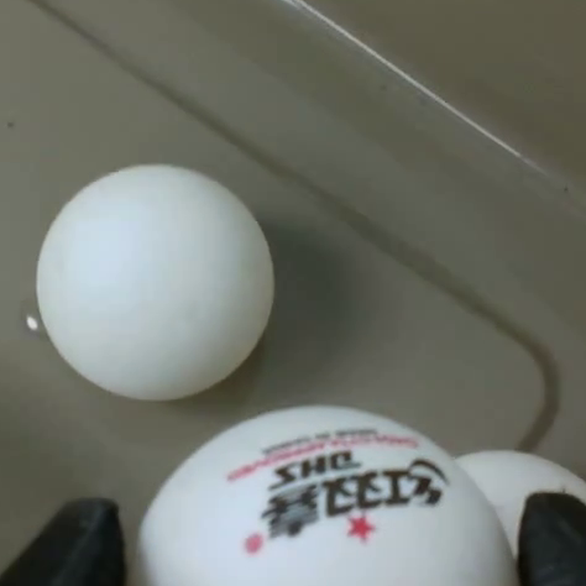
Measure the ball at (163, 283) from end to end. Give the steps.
Physical size: about 3.7 cm
Opposite edges: (37, 283), (272, 283)
Size in the image = 272 - 37 = 235 px
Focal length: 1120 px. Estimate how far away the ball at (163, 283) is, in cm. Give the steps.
Depth = focal length * physical size / size in the image = 1120 * 3.7 / 235 = 17.6 cm
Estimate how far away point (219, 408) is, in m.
0.202
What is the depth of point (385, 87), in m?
0.226
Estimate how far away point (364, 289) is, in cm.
21.2
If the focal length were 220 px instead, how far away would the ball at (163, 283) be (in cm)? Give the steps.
Depth = focal length * physical size / size in the image = 220 * 3.7 / 235 = 3.5 cm
